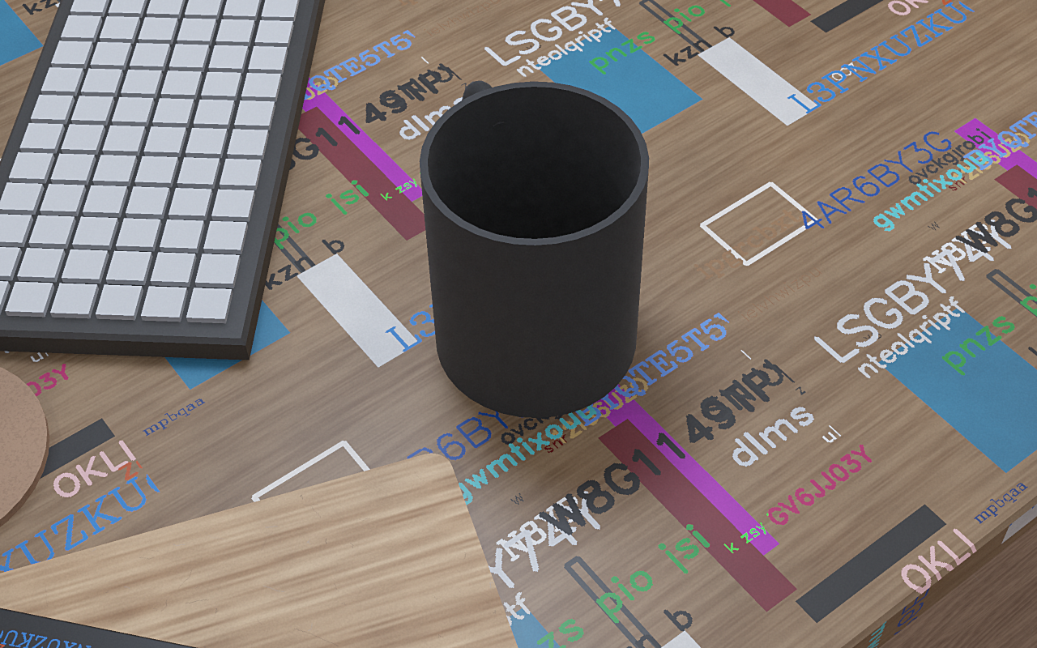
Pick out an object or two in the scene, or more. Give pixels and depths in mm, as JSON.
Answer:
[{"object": "mug", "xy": [542, 292], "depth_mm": 557}]

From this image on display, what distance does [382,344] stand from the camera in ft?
2.11

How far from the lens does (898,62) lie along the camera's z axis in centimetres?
74.8

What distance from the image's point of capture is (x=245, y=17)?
0.75 m

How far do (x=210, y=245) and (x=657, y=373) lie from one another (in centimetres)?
19.8

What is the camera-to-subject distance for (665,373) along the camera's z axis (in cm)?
63.1

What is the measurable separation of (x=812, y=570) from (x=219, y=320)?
0.846ft

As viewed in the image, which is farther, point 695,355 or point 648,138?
point 648,138

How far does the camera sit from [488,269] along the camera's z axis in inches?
21.74

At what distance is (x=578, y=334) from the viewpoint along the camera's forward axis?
581 millimetres

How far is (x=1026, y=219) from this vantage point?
68.2cm

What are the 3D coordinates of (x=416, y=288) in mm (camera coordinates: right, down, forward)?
(-44, -15, 662)

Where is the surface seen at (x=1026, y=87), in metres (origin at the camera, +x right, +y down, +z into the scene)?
(0.244, -0.114, 0.735)

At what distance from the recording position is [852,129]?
0.72 meters

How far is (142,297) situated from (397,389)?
115mm

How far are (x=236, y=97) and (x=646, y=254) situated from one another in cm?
20.8

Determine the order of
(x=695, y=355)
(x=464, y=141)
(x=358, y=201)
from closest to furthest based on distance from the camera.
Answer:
(x=464, y=141) → (x=695, y=355) → (x=358, y=201)

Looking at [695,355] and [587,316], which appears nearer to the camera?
[587,316]
